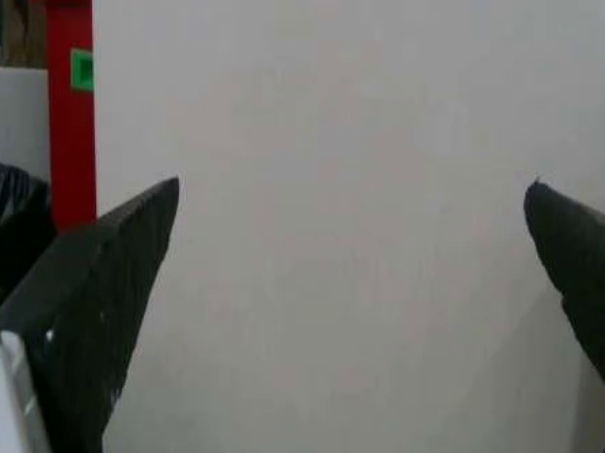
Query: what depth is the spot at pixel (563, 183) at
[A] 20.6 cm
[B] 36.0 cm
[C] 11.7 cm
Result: [B]
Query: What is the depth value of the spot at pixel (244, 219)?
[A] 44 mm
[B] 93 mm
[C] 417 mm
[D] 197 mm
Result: [C]
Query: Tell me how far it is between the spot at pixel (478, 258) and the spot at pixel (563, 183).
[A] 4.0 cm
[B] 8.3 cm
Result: [B]
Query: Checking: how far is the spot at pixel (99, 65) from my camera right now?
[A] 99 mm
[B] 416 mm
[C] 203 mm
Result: [B]
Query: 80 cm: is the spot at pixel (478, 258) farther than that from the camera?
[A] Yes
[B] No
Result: [B]
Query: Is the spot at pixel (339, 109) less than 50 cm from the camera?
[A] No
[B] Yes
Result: [B]
